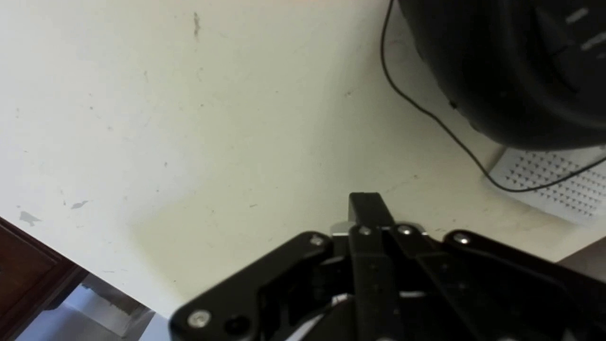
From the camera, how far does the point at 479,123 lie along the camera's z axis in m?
0.137

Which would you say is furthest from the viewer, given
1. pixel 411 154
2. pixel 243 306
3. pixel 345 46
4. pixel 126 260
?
pixel 126 260

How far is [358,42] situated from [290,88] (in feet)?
0.120

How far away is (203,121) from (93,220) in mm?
100

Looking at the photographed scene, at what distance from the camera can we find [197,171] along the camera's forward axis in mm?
189

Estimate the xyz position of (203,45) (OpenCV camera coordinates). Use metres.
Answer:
(-0.046, -0.057, 0.156)

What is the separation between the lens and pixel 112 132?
0.181m

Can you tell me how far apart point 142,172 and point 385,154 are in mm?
131

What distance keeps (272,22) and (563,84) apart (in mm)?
110

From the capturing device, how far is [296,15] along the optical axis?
0.148m

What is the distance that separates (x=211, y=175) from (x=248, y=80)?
2.28 inches

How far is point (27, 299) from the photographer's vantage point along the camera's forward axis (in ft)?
2.274

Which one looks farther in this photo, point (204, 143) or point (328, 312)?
point (204, 143)

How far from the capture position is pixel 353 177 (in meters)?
0.185

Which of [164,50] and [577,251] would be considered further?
[577,251]

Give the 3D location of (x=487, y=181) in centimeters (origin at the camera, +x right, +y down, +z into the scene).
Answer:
(9.5, 0.4, 18.1)

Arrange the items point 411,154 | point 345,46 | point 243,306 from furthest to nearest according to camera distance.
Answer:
point 411,154 → point 345,46 → point 243,306

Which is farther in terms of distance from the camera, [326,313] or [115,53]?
[115,53]

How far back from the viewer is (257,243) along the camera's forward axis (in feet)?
0.692

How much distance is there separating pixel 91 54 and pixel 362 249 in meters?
0.151

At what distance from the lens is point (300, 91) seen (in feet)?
0.538

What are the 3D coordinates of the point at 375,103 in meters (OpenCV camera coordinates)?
(0.033, -0.033, 0.164)

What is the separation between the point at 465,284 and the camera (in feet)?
0.299
